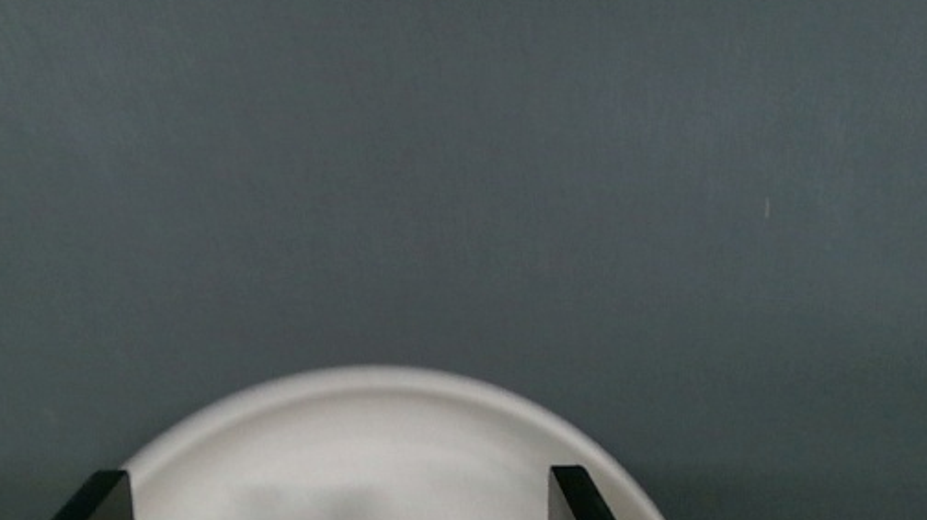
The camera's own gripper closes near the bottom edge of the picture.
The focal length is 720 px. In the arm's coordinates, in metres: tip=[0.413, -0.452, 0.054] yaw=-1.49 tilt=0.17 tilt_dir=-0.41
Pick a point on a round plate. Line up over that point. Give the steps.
Round plate: pixel (355, 498)
Going straight down, the gripper lands at: (341, 460)
Gap right in the picture ~ 0.005 m
Gap up in the picture ~ -0.012 m
Picture right, in the arm's axes = (cos(yaw), sin(yaw)) = (cos(-1.49), sin(-1.49)) = (0.081, -0.997)
Picture up, in the arm's axes = (-sin(yaw), cos(yaw)) = (0.997, 0.081)
Move = gap right * picture right + gap up * picture up = 0.005 * (0.081, -0.997) + (-0.012) * (0.997, 0.081) = (-0.012, -0.006) m
New position = tip + move = (0.413, -0.452) + (-0.012, -0.006) = (0.401, -0.458) m
Length of the move = sqrt((-0.012)**2 + (-0.006)**2) = 0.013 m
Lined up before the move (within 0.02 m)? 0.013 < 0.02, so yes
